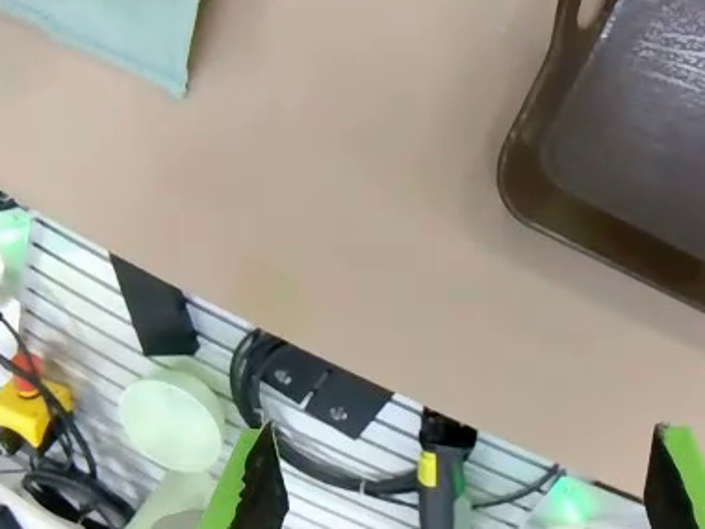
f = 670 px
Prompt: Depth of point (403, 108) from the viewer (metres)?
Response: The depth is 0.352 metres.

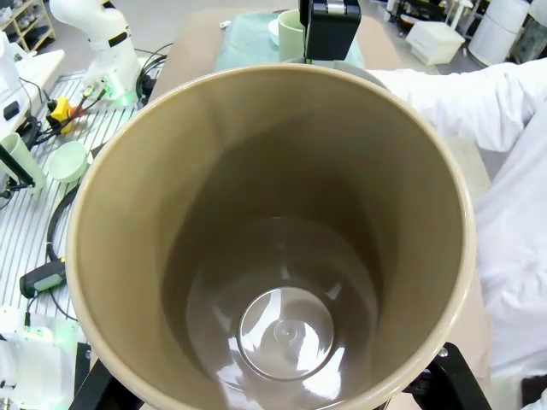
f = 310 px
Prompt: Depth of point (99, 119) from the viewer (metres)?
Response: The depth is 0.748 metres.

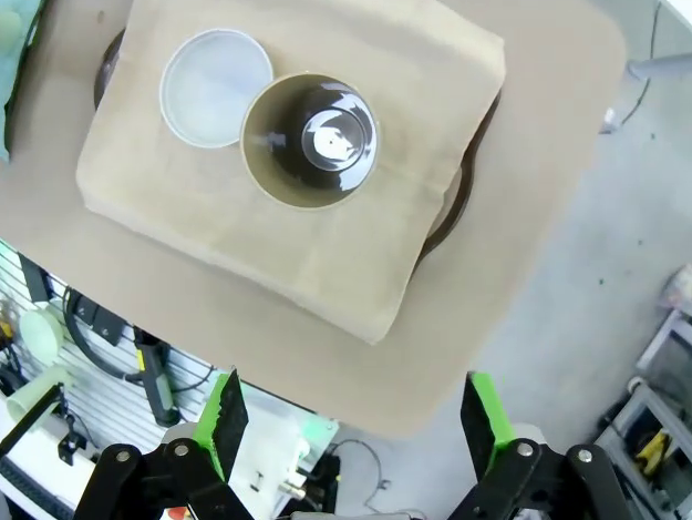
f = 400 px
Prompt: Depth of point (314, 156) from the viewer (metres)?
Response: The depth is 0.355 metres.

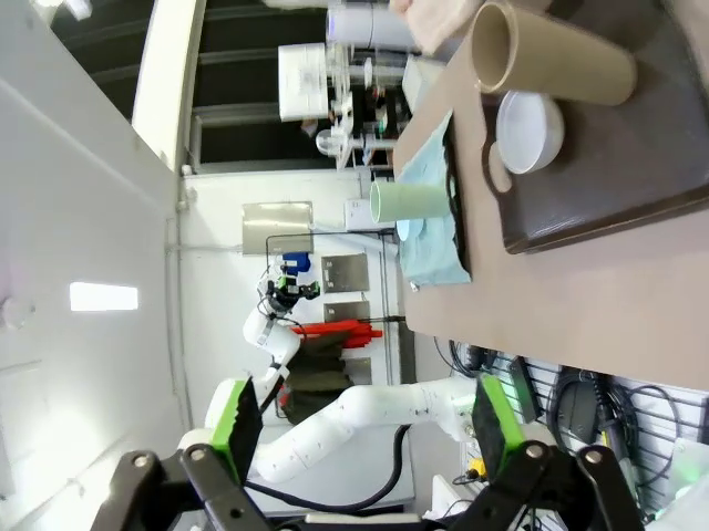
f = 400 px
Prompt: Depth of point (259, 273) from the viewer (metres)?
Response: The depth is 4.098 metres.

